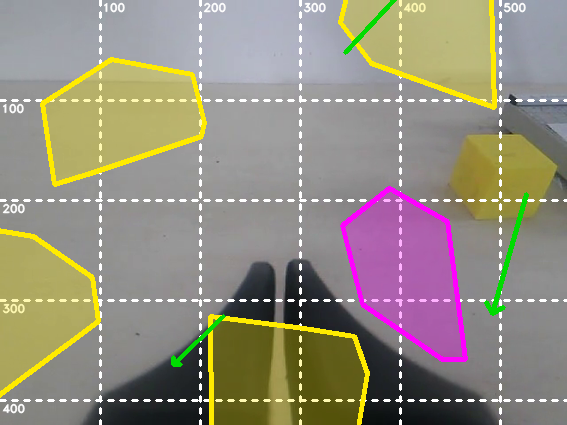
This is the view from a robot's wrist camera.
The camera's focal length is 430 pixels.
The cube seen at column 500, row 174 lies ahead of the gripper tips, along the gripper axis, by 27.2 cm.
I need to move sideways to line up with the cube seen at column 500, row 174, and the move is 19.4 cm right.
